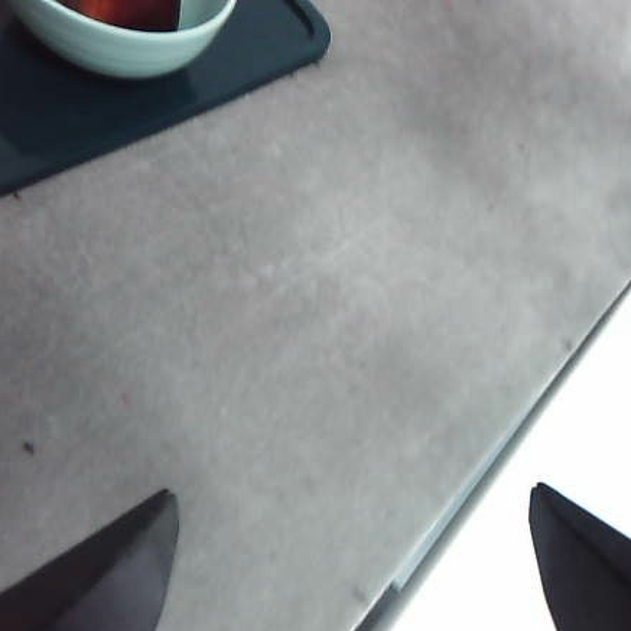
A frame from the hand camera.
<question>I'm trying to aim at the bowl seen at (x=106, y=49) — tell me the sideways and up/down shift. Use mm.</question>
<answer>118 mm to the left, 94 mm up</answer>
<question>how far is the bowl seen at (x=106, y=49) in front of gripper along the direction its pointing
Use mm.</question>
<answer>234 mm</answer>
